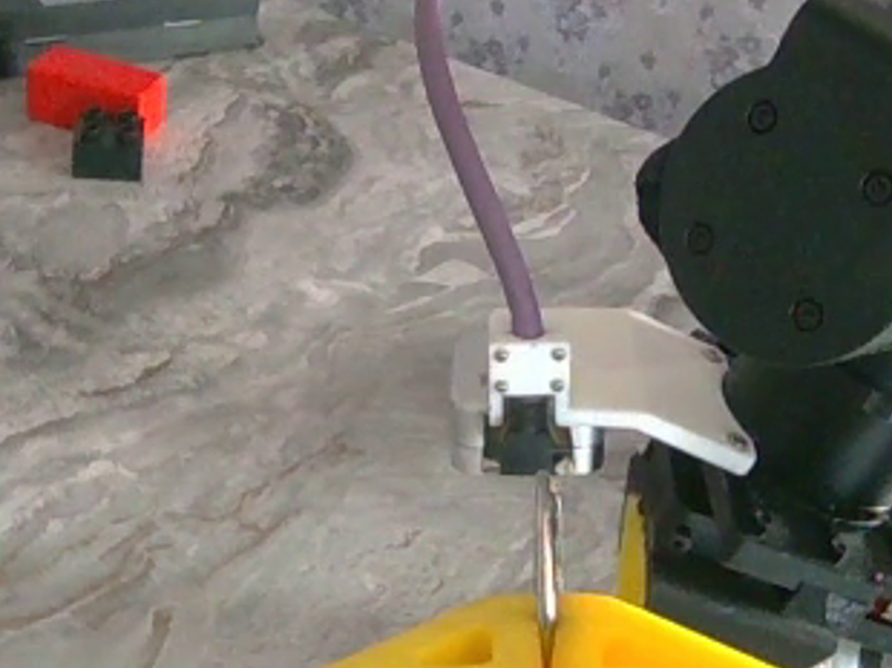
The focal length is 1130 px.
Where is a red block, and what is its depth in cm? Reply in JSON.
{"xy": [67, 82], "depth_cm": 55.5}
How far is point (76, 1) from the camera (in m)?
0.601
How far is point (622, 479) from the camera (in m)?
0.444
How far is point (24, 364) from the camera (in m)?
0.423
